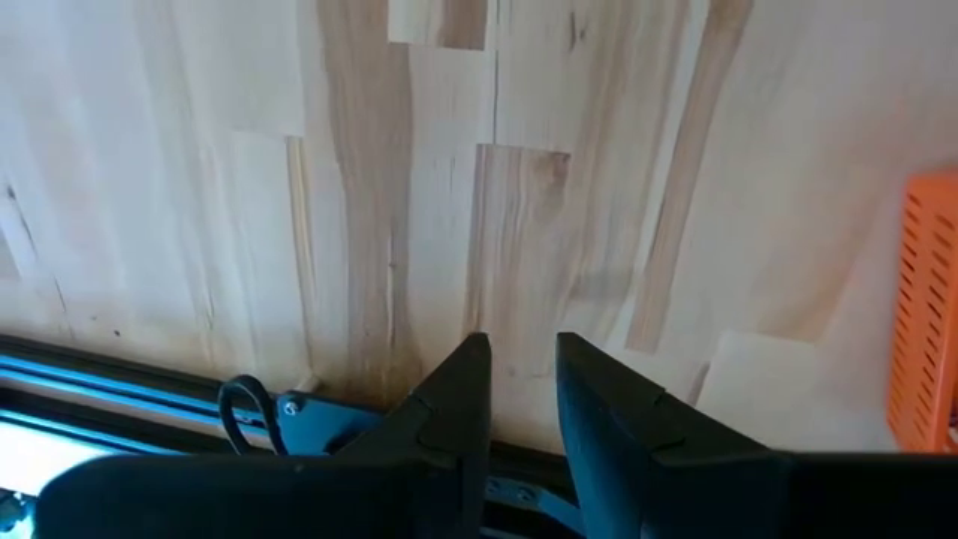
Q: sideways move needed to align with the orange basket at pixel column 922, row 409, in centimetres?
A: 16.8 cm to the right
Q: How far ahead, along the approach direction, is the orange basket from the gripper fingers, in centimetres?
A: ~6.8 cm
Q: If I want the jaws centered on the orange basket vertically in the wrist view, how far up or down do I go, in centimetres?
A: 6.3 cm down
